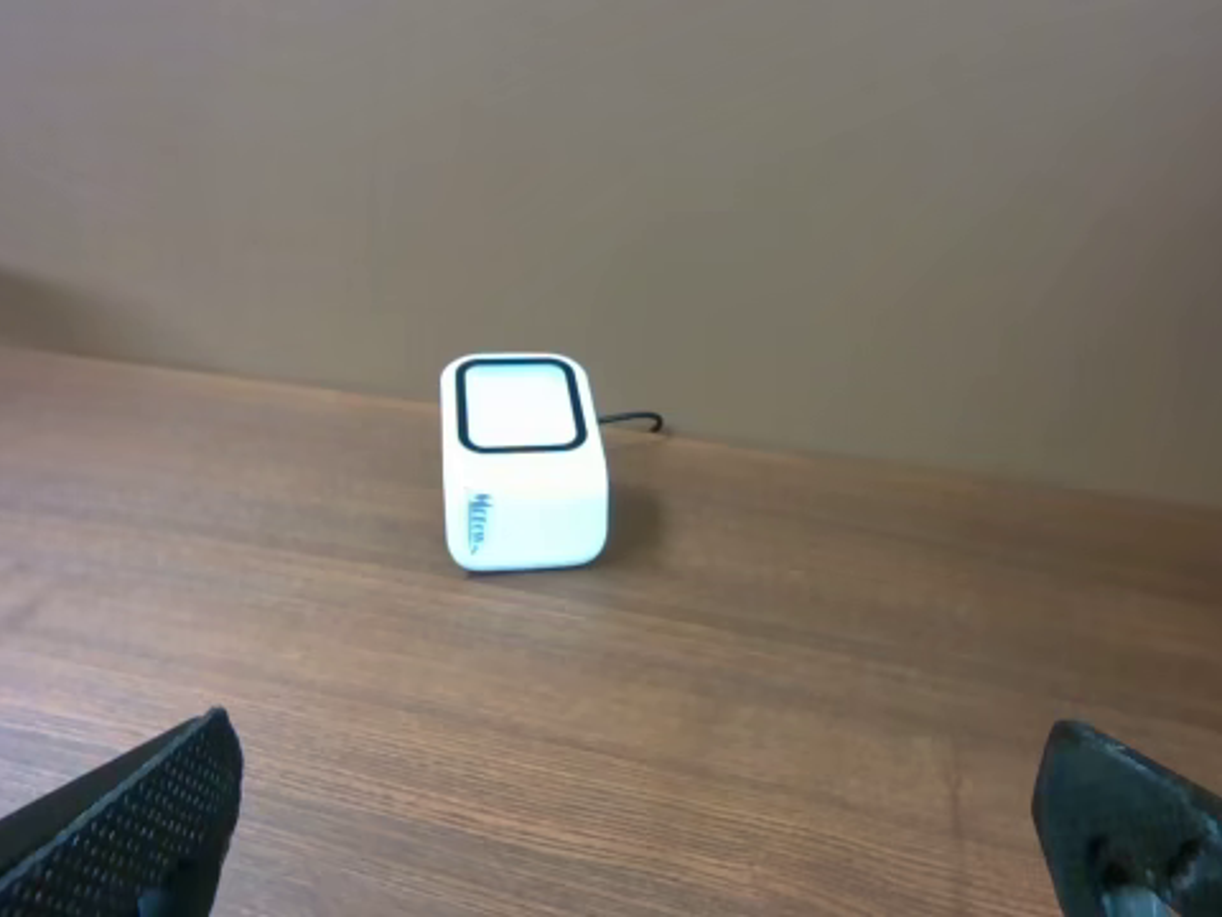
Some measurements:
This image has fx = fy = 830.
- the white scanner width across: 8.8 cm
